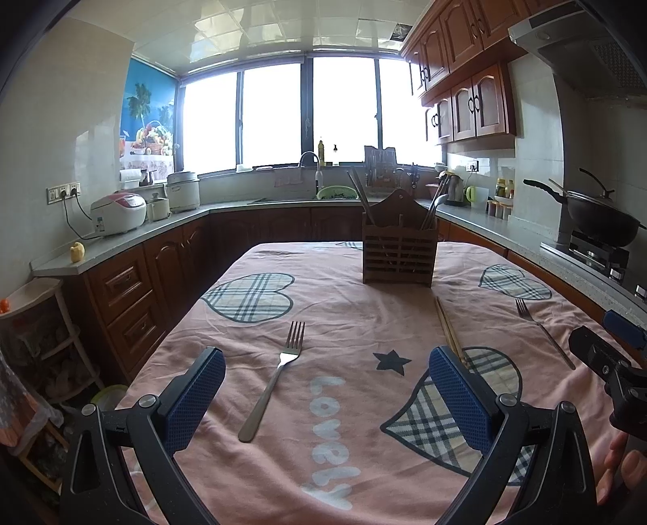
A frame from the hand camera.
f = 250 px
Now determine: the utensil holder at pixel (398, 250) or the grey stone counter at pixel (121, 246), which is farther from the camera?
The grey stone counter
How far away from the viewer does the curved tap at pixel (319, 176) sit? Use m.
Around 1.96m
Compared with pixel (252, 234), is pixel (266, 179) farther from the camera? Return a boolean.
True
Between pixel (212, 412) and pixel (263, 246), what's closest to the camera?
Pixel (212, 412)
In terms of depth, which comes first from the camera: pixel (235, 160) or pixel (294, 391)?
Pixel (294, 391)
Report the depth value at pixel (218, 147). Use m.
Around 2.08m
how far between the grey stone counter at pixel (121, 246) and the utensil holder at pixel (398, 250)
Use m.
Around 1.07m
